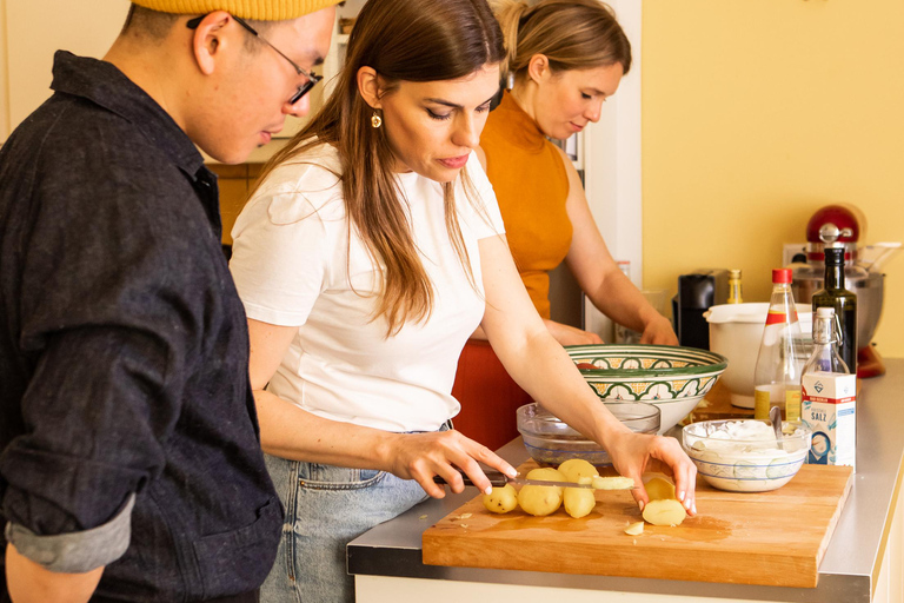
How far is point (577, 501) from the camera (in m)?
1.069
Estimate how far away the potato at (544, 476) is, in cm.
115.7
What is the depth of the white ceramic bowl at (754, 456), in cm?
116.6
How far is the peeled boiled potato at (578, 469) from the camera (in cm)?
119.0
